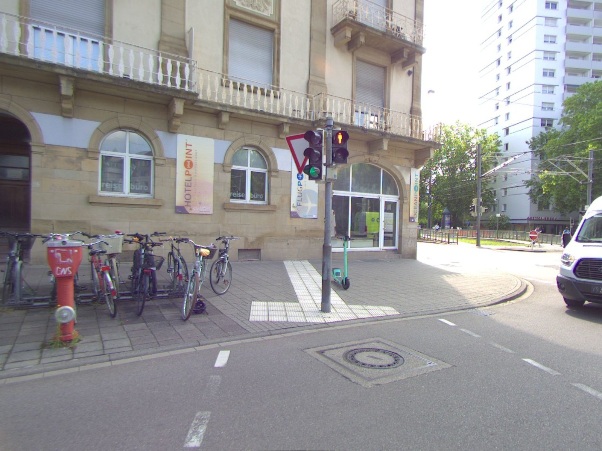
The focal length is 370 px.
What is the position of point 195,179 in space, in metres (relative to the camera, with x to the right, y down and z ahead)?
(-3.13, -1.33, 11.03)

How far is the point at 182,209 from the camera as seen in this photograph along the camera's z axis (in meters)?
10.9

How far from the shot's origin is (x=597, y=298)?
8.10 m

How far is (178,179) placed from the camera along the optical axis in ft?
35.3

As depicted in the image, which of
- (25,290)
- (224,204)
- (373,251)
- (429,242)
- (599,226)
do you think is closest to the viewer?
(25,290)

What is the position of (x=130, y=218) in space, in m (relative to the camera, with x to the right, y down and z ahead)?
(-4.67, -0.18, 10.17)

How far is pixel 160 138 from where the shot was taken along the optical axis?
10.6m

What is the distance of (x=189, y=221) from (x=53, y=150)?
3716 millimetres

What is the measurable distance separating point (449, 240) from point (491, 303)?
25892mm

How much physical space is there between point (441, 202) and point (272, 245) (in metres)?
64.6

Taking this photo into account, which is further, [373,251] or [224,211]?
[373,251]

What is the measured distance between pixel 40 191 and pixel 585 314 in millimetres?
12040

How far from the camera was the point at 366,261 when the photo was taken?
1286 cm

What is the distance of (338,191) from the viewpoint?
14.1 m

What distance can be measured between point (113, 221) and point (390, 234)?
426 inches

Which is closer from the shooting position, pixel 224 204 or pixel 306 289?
pixel 306 289

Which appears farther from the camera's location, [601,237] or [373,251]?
[373,251]

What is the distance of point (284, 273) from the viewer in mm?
9605

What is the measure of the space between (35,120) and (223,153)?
472 centimetres

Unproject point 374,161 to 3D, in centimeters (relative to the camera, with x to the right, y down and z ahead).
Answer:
(291, -247, 1478)

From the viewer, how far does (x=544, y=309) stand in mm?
7228

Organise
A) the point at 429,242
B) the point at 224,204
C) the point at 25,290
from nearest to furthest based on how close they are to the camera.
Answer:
the point at 25,290, the point at 224,204, the point at 429,242

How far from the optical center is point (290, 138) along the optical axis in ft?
22.4
